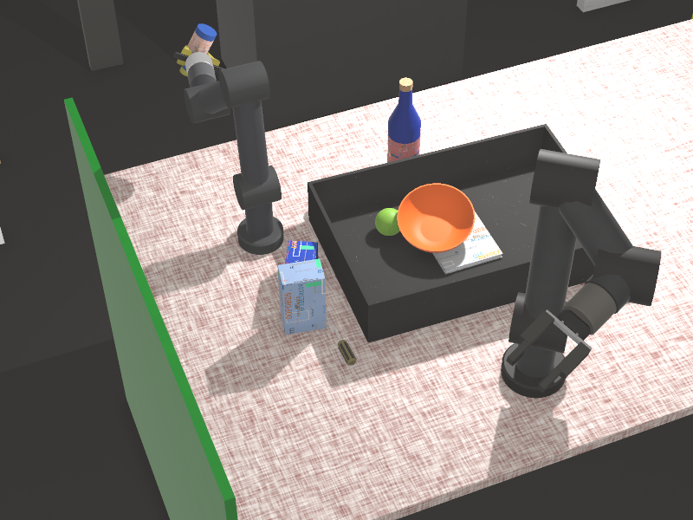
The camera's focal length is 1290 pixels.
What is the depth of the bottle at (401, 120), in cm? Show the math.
Actual size ≈ 7.3 cm
Endpoints: (388, 120), (420, 121)
Size in the image = √((420 - 388)² + (121 - 120)²) = 32 px
Distance from the camera = focal length × actual size / size in the image = 1290 × 7.3 / 32 = 294.3 cm
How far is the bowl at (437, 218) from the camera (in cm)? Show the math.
Actual size ≈ 17.5 cm
Endpoints: (397, 218), (474, 218)
Size in the image = 474 - 397 = 77 px
Distance from the camera = focal length × actual size / size in the image = 1290 × 17.5 / 77 = 293.2 cm
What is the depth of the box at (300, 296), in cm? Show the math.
Actual size ≈ 9.6 cm
Endpoints: (280, 298), (325, 295)
Size in the image = √((325 - 280)² + (298 - 295)²) = 45 px
Distance from the camera = focal length × actual size / size in the image = 1290 × 9.6 / 45 = 275.2 cm
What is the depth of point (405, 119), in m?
2.939
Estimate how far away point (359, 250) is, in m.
2.946
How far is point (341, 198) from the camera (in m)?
2.996
